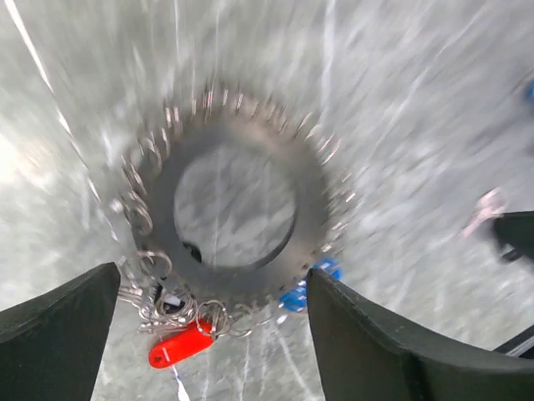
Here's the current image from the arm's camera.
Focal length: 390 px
Spin the picture half a turn in its own plane. Which side of the blue key near (293,301) is the red key near (186,343) on then, right or left?
[a] right
[b] left
[a] right
If the blue key near (293,301) and the red key near (186,343) were packed in a box in reverse order from how the photo shows them, which side would the blue key near (293,301) be on, right or left?
[a] left
[b] right
[a] left
